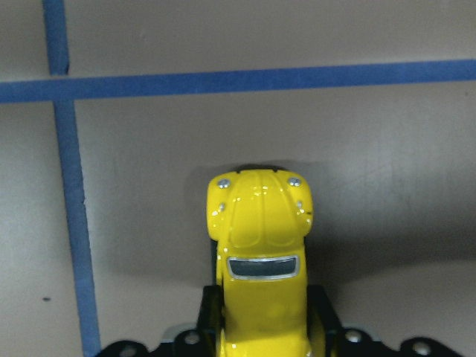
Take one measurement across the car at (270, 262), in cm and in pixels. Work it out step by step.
True size ≈ 3.8 cm
Opposite edges: (216, 262), (305, 262)
Size in pixels = 305 − 216 = 89 px
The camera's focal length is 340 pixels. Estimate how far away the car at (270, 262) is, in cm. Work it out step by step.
Distance = focal length × true size / size in pixels = 340 × 3.8 / 89 = 14.5 cm
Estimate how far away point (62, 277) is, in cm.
18.2
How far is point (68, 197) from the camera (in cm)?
17.6
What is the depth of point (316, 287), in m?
0.153
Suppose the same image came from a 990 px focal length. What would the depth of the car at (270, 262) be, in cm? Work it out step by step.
Distance = focal length × true size / size in pixels = 990 × 3.8 / 89 = 42.3 cm
